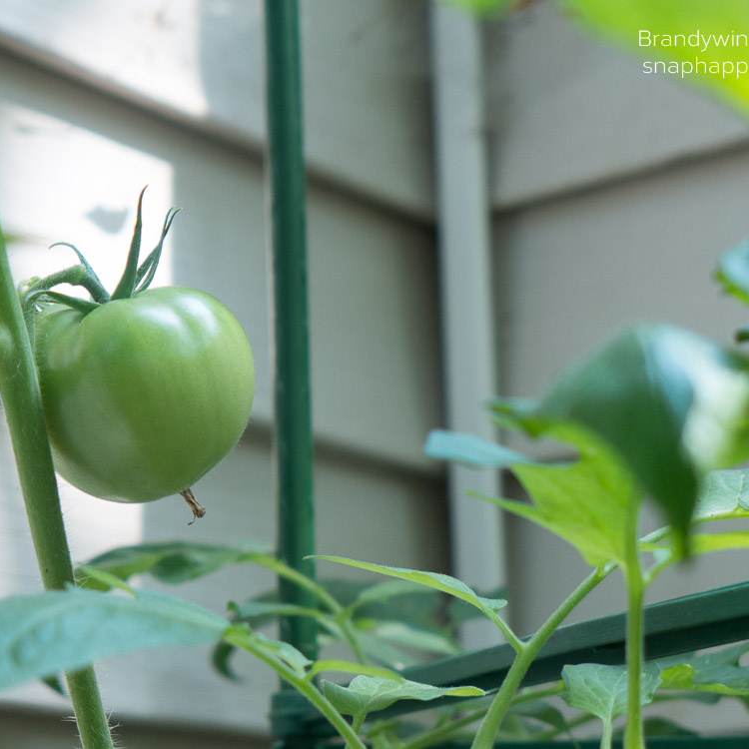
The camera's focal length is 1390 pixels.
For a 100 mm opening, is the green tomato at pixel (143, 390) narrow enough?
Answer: Yep.
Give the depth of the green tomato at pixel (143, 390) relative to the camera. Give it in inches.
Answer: 13.9 in.
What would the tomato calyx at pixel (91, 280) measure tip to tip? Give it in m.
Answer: 0.052 m.
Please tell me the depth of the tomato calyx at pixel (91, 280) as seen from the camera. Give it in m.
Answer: 0.387 m.
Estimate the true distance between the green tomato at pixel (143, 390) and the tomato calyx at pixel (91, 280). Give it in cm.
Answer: 5.0 cm.
